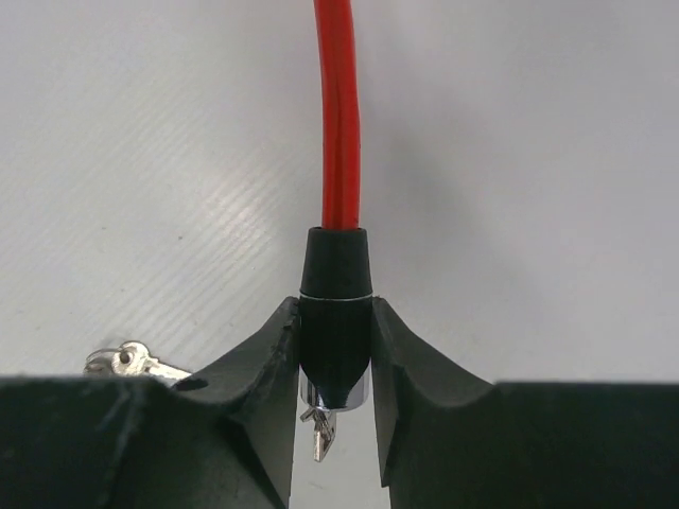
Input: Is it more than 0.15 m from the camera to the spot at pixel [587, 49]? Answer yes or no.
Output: Yes.
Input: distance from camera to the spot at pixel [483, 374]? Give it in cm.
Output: About 24.4 cm.
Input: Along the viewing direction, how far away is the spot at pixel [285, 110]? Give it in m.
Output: About 0.210 m.
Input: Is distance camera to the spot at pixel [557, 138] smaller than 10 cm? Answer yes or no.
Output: No.
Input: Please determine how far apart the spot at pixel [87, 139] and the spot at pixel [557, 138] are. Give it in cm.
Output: About 24.6 cm.
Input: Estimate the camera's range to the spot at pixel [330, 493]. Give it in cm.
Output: About 25.0 cm.
